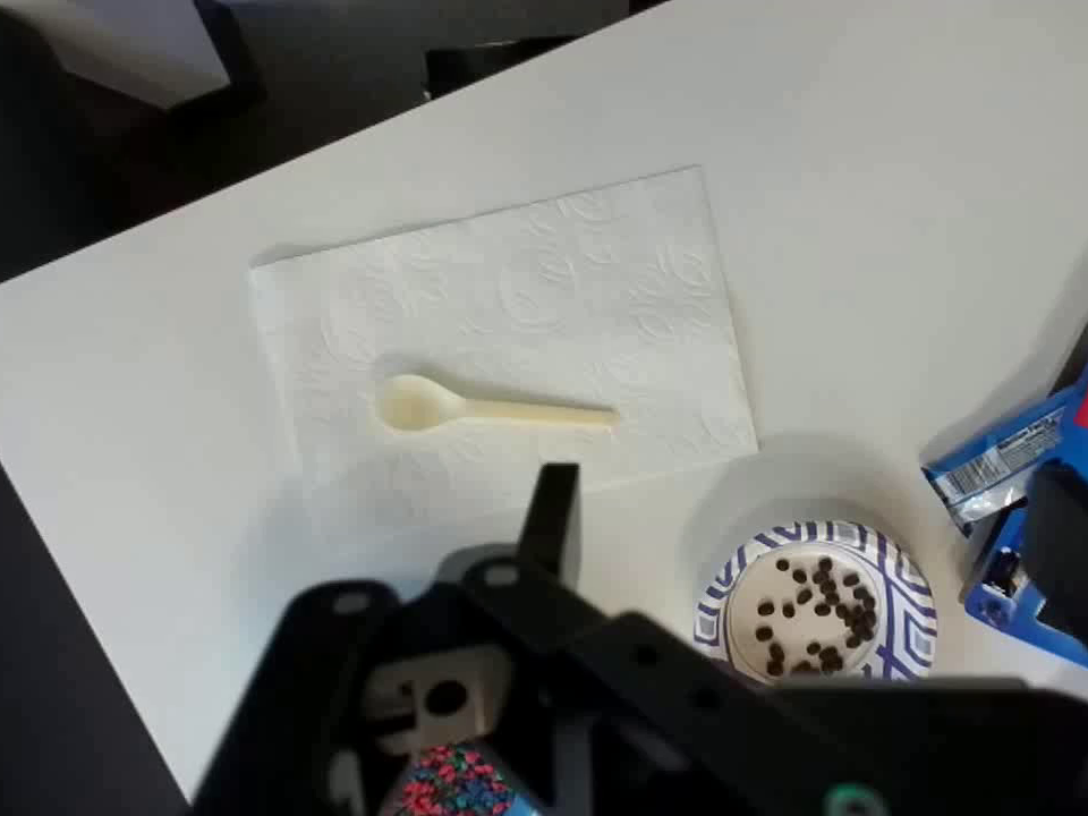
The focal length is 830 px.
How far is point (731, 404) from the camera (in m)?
0.525
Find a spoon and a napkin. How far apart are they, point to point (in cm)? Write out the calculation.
Spoon: pixel (418, 404), depth ≈ 51.9 cm
Napkin: pixel (550, 302), depth ≈ 51.4 cm
Offset in the image plane ≈ 10.4 cm
Depth offset = 51.9 - 51.4 = 0.5 cm
Distance = √(offset in the image plane² + depth offset²) = √(10.4² + 0.5²) = 10.4 cm
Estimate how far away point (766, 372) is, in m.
0.522
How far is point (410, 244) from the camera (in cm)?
50.8
